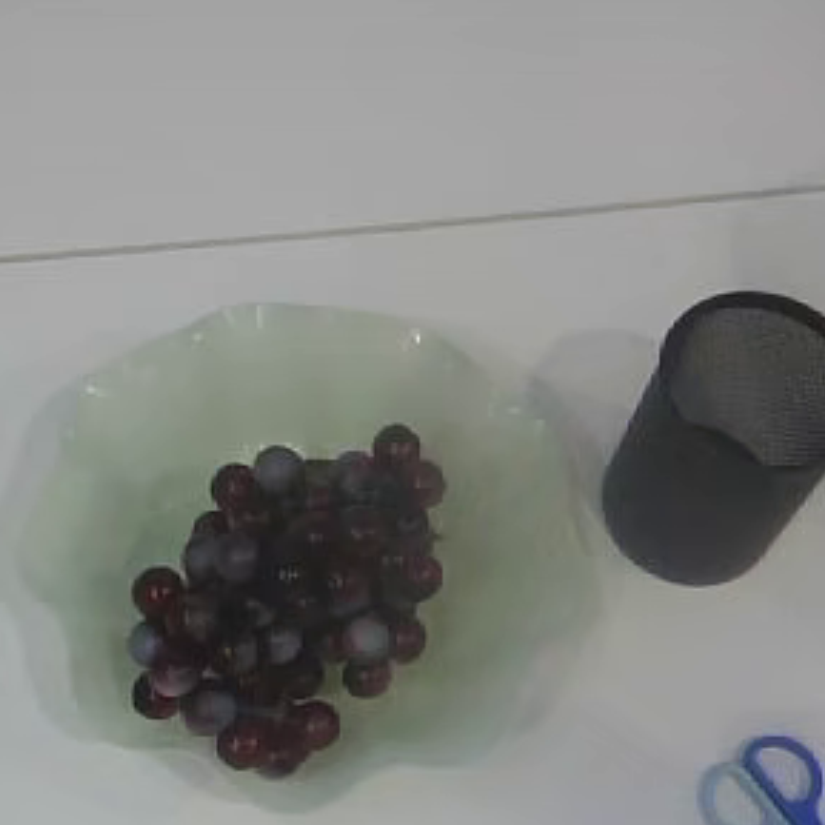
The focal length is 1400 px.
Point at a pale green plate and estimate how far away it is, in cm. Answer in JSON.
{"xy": [312, 378], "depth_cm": 60.7}
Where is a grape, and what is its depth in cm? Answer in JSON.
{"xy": [158, 589], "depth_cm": 49.9}
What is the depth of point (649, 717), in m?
0.59
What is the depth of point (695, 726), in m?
0.59
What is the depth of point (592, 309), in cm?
68.0
